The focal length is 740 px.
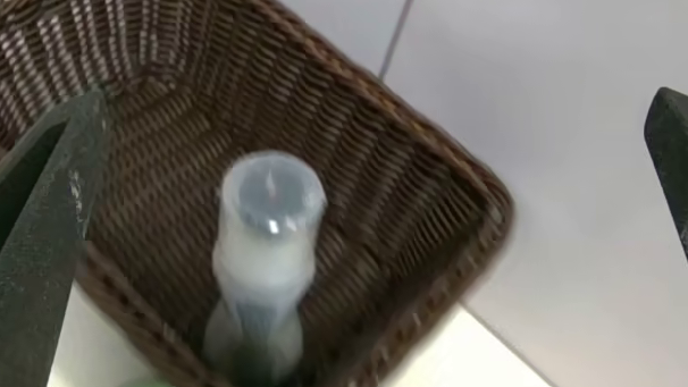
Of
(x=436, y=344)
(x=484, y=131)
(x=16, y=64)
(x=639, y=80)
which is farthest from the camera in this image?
(x=436, y=344)

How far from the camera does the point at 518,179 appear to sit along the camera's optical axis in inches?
15.50

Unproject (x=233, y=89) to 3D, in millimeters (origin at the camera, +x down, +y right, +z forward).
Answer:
(-70, -74, 483)

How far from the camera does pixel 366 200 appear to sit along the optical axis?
0.456 m

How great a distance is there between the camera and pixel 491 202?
38.7cm

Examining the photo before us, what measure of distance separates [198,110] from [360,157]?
129mm

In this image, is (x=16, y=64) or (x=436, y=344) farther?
(x=436, y=344)

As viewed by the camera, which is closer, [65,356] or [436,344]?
[65,356]

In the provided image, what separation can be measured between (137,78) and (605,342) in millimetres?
338

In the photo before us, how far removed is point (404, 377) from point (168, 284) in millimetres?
148

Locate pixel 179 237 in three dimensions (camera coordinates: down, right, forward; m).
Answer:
(0.026, -0.099, 0.443)

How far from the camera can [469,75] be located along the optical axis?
0.380 meters

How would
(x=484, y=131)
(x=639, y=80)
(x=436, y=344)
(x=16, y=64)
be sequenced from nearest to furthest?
(x=639, y=80)
(x=484, y=131)
(x=16, y=64)
(x=436, y=344)

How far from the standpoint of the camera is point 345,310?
1.433 ft

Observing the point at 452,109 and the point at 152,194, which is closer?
the point at 452,109

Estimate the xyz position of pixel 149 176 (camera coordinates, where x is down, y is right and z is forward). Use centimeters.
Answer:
(-1.1, -12.3, 46.0)

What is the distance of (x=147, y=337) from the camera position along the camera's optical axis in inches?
12.20

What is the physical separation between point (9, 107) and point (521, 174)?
30.0cm

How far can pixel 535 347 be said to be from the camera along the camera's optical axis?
0.452 meters

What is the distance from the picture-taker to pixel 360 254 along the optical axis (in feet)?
1.520

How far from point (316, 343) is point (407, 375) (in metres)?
0.062

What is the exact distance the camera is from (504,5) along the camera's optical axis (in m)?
0.345

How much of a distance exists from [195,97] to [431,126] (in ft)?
0.593
